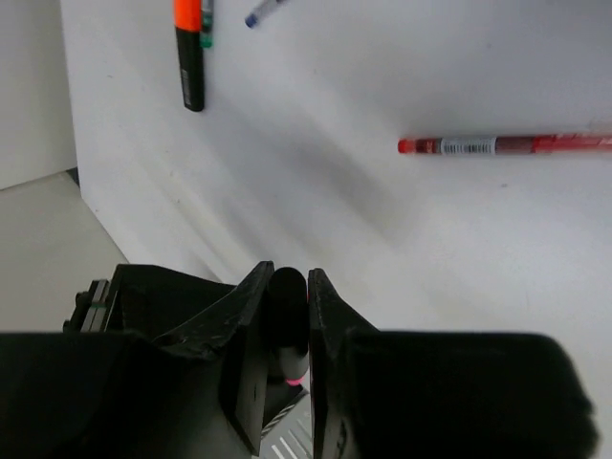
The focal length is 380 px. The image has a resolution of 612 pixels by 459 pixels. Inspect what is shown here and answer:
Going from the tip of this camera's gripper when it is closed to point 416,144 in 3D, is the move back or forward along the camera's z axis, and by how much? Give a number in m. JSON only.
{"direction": "forward", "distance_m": 0.080}

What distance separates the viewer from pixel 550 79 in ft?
0.583

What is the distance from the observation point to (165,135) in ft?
1.434

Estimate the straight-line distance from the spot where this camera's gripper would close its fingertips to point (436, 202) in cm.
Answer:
13.5

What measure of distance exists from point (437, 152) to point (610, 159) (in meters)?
0.081

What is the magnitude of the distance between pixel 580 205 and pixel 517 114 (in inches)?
2.22

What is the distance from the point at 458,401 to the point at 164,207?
1.743 feet

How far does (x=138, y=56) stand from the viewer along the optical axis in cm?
40.9

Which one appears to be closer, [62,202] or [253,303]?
[253,303]

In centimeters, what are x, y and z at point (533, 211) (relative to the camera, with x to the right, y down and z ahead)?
(12.6, -1.2, 20.6)

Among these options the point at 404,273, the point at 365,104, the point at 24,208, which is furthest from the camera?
the point at 24,208

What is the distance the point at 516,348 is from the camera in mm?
34

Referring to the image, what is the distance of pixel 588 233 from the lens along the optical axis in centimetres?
19.3

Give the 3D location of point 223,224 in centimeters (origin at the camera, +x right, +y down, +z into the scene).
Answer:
(-9.5, -1.0, 43.1)

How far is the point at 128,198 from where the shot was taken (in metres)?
0.593

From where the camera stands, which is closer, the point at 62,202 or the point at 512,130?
the point at 512,130

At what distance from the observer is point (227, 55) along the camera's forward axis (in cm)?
31.6

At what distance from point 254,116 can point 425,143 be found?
0.160 m

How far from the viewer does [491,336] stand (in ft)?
0.115

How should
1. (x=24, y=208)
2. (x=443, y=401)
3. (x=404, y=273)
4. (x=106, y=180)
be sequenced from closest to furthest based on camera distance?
(x=443, y=401)
(x=404, y=273)
(x=106, y=180)
(x=24, y=208)

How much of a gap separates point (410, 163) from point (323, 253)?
0.405 feet

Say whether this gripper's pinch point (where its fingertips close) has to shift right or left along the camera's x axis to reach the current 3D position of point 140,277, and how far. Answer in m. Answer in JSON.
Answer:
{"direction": "left", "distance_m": 0.083}

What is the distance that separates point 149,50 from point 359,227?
0.961 ft

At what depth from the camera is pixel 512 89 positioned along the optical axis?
189mm

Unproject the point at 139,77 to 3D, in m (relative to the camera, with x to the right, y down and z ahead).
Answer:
(-0.191, -0.177, 0.425)

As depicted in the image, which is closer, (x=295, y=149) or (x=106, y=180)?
(x=295, y=149)

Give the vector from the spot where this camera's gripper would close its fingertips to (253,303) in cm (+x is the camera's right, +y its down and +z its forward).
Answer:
(-0.8, 0.2, -4.8)
